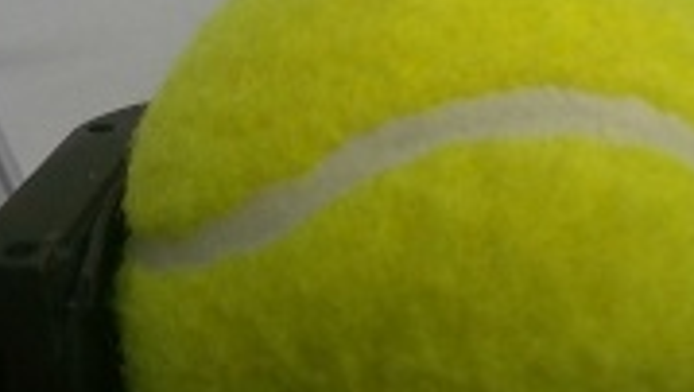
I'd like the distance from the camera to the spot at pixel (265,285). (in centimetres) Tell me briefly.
It's 6.3 centimeters away.
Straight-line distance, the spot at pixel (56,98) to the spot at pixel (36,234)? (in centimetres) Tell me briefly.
My estimate is 16.2 centimeters.
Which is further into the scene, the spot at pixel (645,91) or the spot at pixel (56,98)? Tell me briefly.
My answer is the spot at pixel (56,98).
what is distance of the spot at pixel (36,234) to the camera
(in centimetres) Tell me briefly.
7.5 centimeters, roughly.
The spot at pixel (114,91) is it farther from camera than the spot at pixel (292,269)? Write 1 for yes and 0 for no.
1
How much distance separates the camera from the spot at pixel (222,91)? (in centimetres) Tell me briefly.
It's 6.7 centimeters away.
